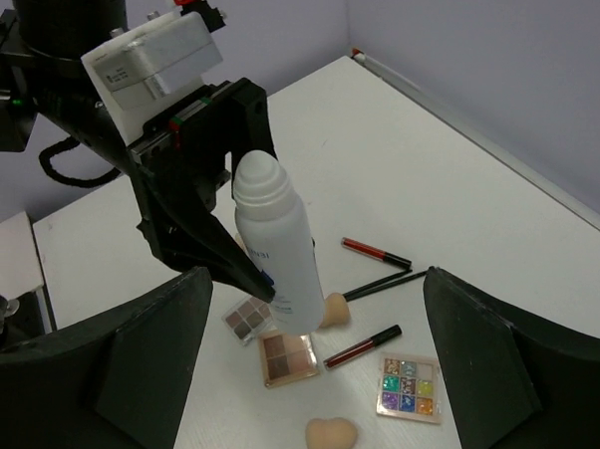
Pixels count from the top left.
Operator: Along the camera's axes (x right, y down, z forward), how many millimetres is the colourful palette from the gripper's fingertips in x, in y, and in z? Make each value positive if it lies on that axis's positive side of the fingertips.
Robot: (105, 173, 298)
Operator: vector from the fingertips to the bottle, camera axes (x right, y down, z forward), in millimetres?
Robot: (-20, -7, 83)
